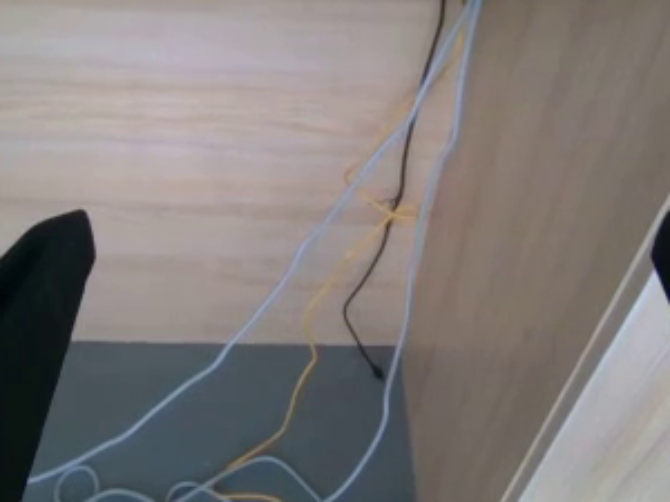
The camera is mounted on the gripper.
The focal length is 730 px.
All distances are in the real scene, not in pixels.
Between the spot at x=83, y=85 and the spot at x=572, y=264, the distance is 613 mm.
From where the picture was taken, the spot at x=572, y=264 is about 565 mm away.
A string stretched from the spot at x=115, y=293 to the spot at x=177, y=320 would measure 108 mm.
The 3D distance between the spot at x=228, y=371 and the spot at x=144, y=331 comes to 156 mm.
